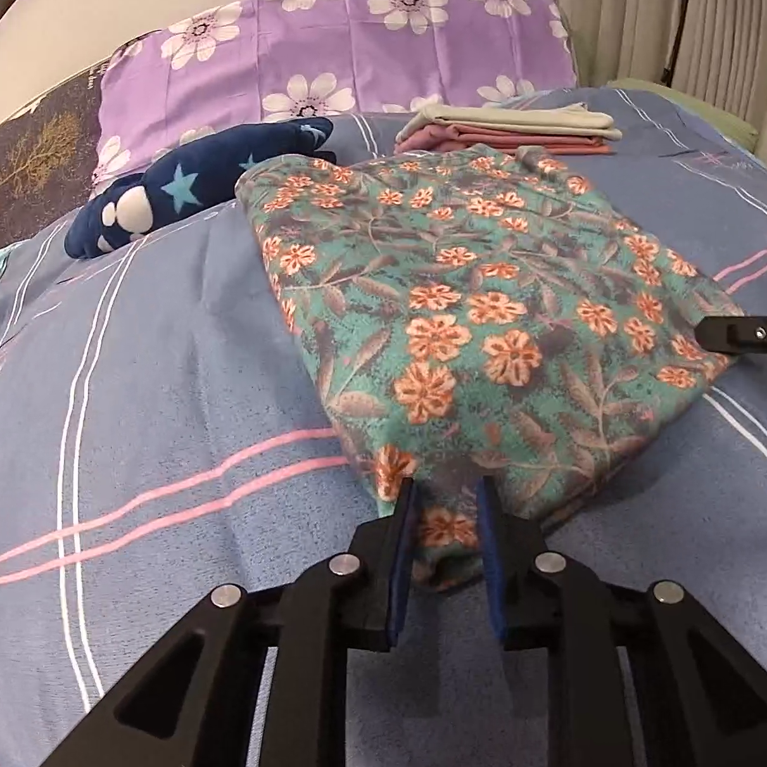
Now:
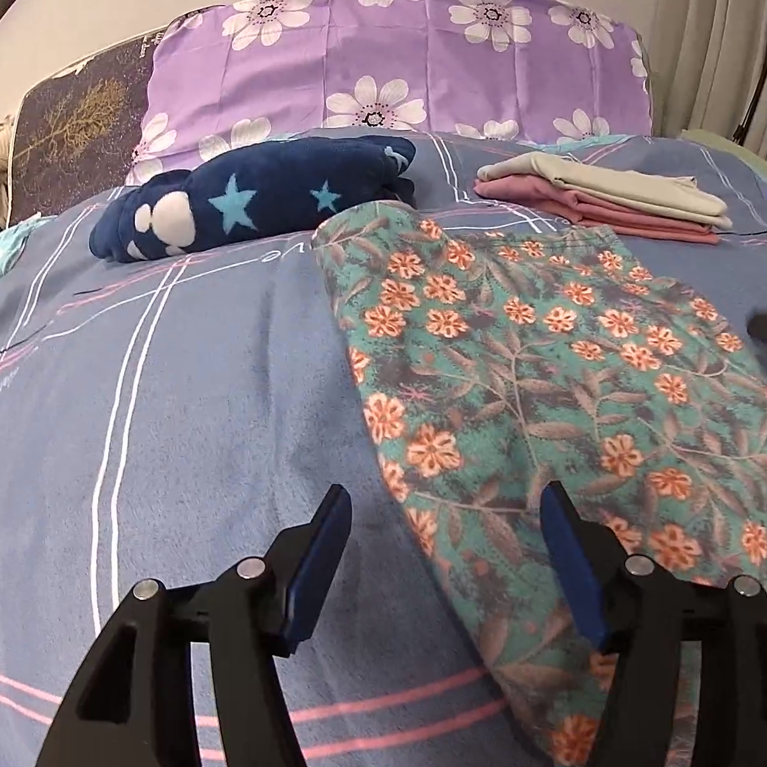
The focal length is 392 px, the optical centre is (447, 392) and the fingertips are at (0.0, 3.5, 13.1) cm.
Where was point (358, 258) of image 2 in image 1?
[263, 183]
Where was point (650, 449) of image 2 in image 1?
[485, 252]
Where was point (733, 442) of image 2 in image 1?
[571, 253]
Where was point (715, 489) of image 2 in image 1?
[547, 276]
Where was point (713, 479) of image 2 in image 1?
[545, 271]
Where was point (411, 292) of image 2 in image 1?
[300, 193]
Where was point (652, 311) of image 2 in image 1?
[501, 183]
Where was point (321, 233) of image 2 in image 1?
[241, 180]
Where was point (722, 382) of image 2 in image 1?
[568, 220]
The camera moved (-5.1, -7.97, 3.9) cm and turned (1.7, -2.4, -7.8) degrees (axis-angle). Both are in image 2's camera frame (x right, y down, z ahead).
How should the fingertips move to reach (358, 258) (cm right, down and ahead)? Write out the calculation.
In image 1: (263, 183)
Lens distortion: too large to triangulate
Depth by eye ≈ 18.7 cm
Right of the camera ≈ -4.5 cm
Down from the camera ≈ -6.8 cm
From the fingertips = (right, down, depth) − fingertips = (-4.5, -6.8, 18.7) − (0.0, 3.5, 13.1) = (-4.5, -10.3, 5.6) cm
Between the fingers? no
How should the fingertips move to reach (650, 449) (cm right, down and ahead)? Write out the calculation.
In image 1: (485, 252)
Lens distortion: too large to triangulate
Depth by eye ≈ 14.2 cm
Right of the camera ≈ 8.2 cm
Down from the camera ≈ 2.3 cm
From the fingertips = (right, down, depth) − fingertips = (8.2, 2.3, 14.2) − (0.0, 3.5, 13.1) = (8.2, -1.2, 1.1) cm
Between the fingers? no
